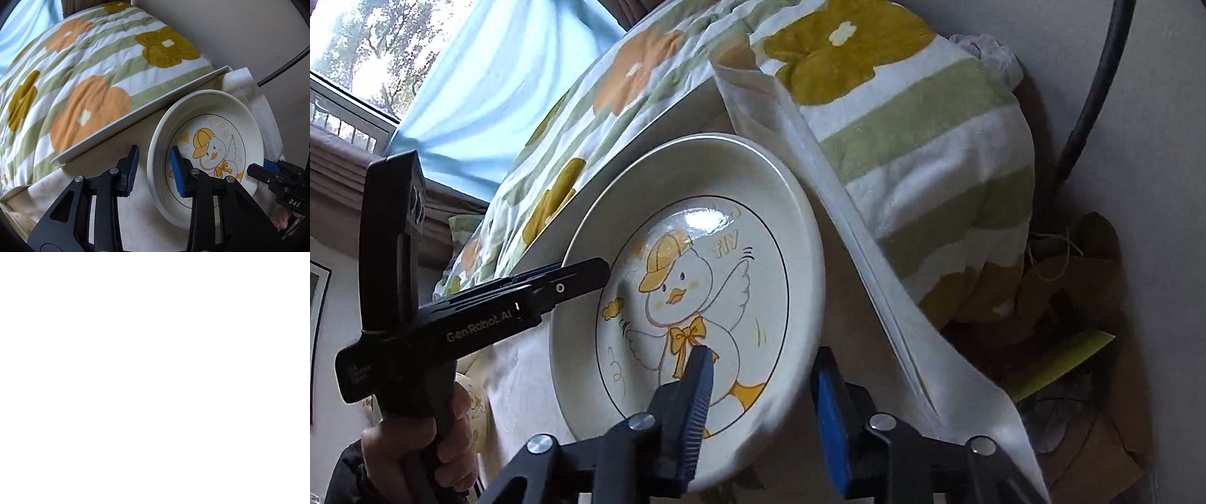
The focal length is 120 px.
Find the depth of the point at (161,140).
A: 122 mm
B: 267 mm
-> A
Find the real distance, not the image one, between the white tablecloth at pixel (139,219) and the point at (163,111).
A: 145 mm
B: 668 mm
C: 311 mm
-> A
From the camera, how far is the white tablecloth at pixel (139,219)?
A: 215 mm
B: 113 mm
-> B
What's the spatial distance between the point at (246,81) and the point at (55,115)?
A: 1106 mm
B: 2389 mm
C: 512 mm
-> C
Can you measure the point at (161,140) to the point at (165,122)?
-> 20 mm
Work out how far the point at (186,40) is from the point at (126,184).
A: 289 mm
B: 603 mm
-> B
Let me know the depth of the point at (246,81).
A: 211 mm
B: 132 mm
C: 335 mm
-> B
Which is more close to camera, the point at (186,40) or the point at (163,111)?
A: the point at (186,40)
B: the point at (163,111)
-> B
